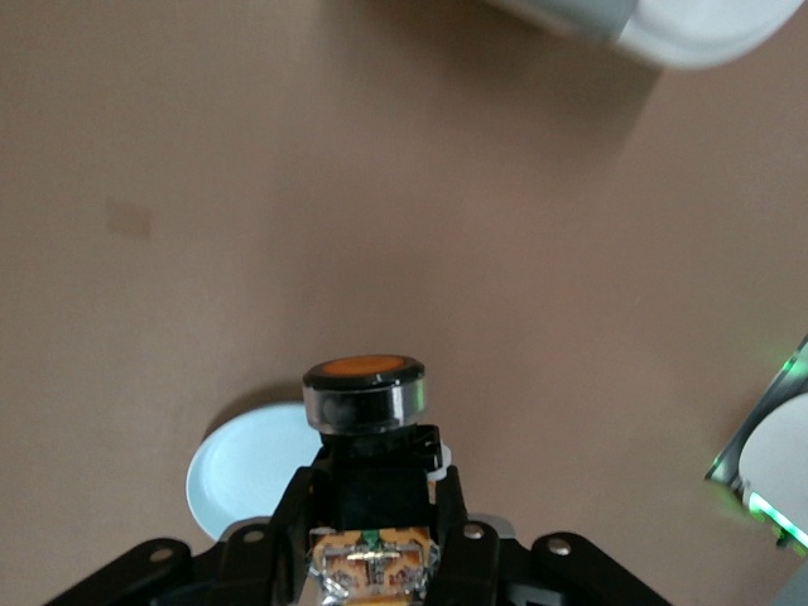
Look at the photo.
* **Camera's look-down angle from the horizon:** 65°
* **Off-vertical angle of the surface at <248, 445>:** 88°
